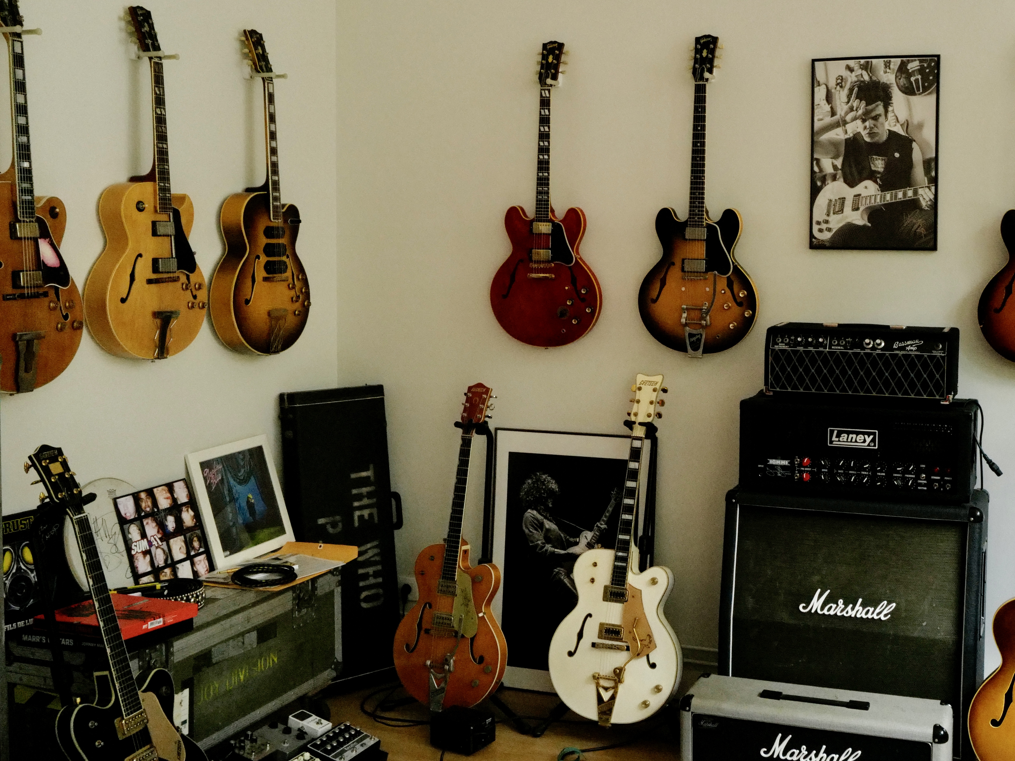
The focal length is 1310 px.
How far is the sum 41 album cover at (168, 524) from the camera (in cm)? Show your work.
Edges: (163, 484), (185, 579)
Actual span ≈ 29.3 cm
Span in pixels = √((185 - 163)² + (579 - 484)²) = 98 px
Depth = focal length × actual span / span in pixels = 1310 × 29.3 / 98 = 391.7 cm
